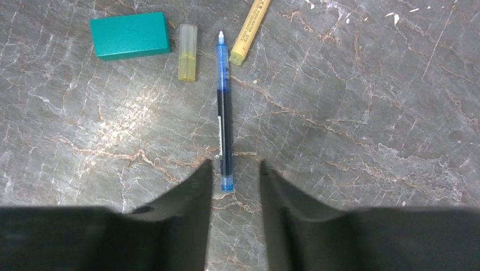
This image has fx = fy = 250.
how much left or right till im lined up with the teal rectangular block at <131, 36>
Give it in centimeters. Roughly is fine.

Left: 7 centimeters.

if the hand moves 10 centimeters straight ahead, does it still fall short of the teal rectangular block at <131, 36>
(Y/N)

N.

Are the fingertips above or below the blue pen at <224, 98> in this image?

Below.

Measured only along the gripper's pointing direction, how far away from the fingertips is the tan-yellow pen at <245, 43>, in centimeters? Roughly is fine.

8 centimeters.

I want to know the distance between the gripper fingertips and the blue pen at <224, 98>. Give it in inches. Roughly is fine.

2 inches.

